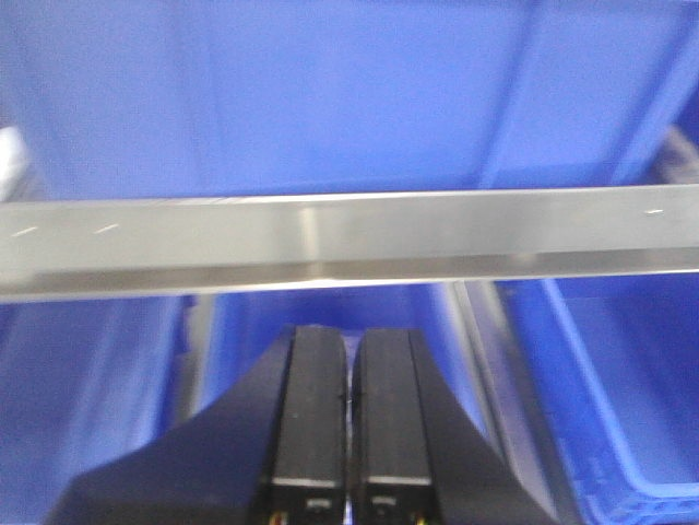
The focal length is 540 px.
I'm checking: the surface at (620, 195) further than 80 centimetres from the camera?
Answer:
nope
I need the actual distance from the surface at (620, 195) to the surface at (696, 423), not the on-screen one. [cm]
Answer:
About 66.4 centimetres, straight-line.
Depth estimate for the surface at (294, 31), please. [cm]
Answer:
The depth is 28.1 centimetres.
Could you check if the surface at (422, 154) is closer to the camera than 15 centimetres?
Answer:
nope
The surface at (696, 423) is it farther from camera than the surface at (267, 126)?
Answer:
yep
